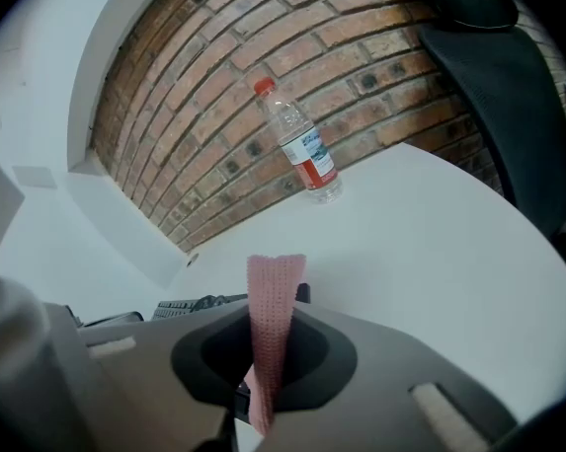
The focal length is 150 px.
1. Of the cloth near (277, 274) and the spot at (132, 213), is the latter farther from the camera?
yes
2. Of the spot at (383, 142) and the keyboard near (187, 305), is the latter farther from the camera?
no
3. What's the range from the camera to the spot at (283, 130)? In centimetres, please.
Roughly 20.6 centimetres from the viewpoint.
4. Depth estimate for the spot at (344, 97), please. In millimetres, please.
It's roughly 240 millimetres from the lens.
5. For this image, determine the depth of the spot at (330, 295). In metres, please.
I'd say 0.146 metres.
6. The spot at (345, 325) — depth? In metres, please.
The spot at (345, 325) sits about 0.068 metres away.
